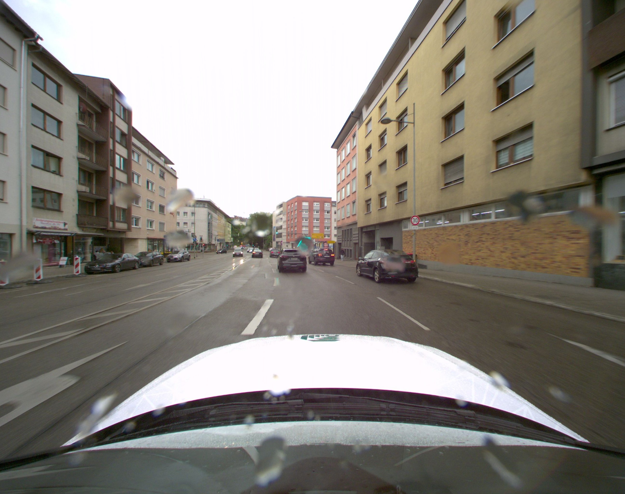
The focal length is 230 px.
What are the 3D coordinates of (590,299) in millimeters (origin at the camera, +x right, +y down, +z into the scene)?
(7220, 1398, 6172)

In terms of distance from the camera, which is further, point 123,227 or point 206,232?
point 206,232

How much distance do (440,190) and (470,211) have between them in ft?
7.24

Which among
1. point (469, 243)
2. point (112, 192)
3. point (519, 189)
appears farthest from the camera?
point (112, 192)

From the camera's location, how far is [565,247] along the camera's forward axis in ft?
27.1

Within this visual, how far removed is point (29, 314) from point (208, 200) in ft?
225

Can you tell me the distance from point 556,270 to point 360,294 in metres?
7.39

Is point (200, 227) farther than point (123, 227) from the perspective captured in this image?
Yes

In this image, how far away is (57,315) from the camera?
5703 millimetres

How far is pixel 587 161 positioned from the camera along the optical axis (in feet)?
23.7

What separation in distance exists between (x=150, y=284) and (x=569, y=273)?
16650mm

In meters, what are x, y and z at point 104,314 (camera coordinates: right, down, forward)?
(-5.08, 1.63, 5.60)

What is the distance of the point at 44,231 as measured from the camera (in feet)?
56.8

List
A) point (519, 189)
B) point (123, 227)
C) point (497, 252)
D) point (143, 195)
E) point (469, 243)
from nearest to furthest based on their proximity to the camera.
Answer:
point (519, 189), point (497, 252), point (469, 243), point (123, 227), point (143, 195)

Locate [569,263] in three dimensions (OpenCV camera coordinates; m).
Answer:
(8.79, 0.61, 8.14)

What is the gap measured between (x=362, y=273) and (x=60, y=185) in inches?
987

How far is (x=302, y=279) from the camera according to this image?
11.7 metres

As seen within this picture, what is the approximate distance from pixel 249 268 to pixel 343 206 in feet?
66.3

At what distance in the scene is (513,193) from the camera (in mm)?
9619

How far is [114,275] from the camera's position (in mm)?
15254

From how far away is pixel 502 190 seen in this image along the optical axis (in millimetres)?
10085

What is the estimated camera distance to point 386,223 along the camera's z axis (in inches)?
844

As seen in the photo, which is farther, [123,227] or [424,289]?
[123,227]
